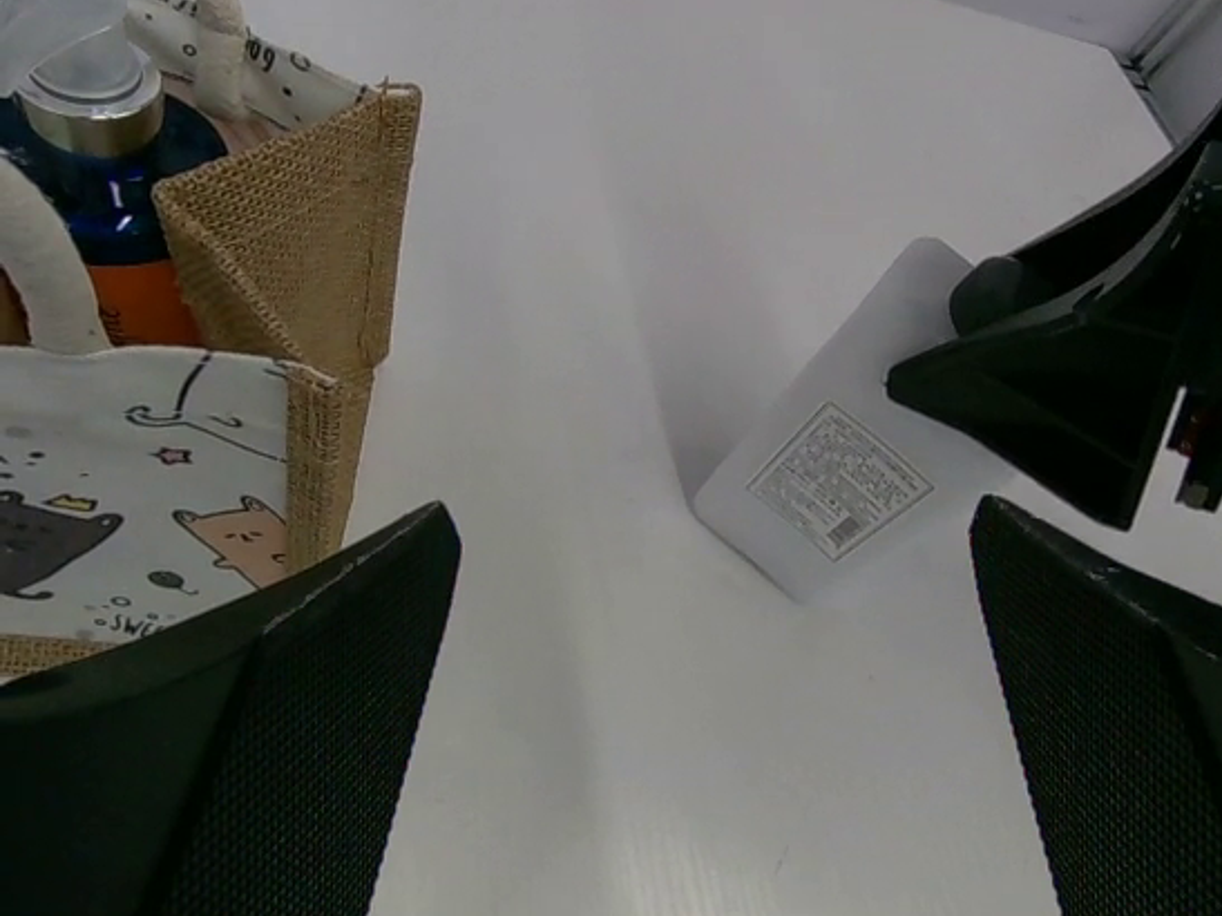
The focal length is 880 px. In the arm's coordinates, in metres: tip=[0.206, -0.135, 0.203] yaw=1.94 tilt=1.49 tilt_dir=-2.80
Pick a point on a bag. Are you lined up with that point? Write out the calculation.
Bag: at (284, 231)
Where the gripper would land if it went straight down: (497, 769)
Error right in the picture ≈ -0.095 m
Error up in the picture ≈ 0.099 m
Picture right, in the arm's axes = (cos(yaw), sin(yaw)) = (cos(1.94), sin(1.94)) = (-0.361, 0.933)
Picture up, in the arm's axes = (-sin(yaw), cos(yaw)) = (-0.933, -0.361)
Move = error right × picture right + error up × picture up = -0.095 × (-0.361, 0.933) + 0.099 × (-0.933, -0.361) = (-0.058, -0.124) m
New position = tip + move = (0.206, -0.135) + (-0.058, -0.124) = (0.148, -0.259) m
Length of the move = √((-0.058)² + (-0.124)²) = 0.137 m
Lined up (within 0.02 m)? 0.137 ≥ 0.02, so no
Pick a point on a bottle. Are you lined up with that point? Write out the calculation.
Bottle: at (92, 126)
Where the gripper would land if it went straight down: (497, 769)
Error right in the picture ≈ -0.129 m
Error up in the picture ≈ 0.087 m
Picture right, in the arm's axes = (cos(yaw), sin(yaw)) = (cos(1.94), sin(1.94)) = (-0.361, 0.933)
Picture up, in the arm's axes = (-sin(yaw), cos(yaw)) = (-0.933, -0.361)
Move = error right × picture right + error up × picture up = -0.129 × (-0.361, 0.933) + 0.087 × (-0.933, -0.361) = (-0.035, -0.152) m
New position = tip + move = (0.206, -0.135) + (-0.035, -0.152) = (0.171, -0.287) m
Length of the move = √((-0.035)² + (-0.152)²) = 0.156 m
Lined up (within 0.02 m)? 0.156 ≥ 0.02, so no
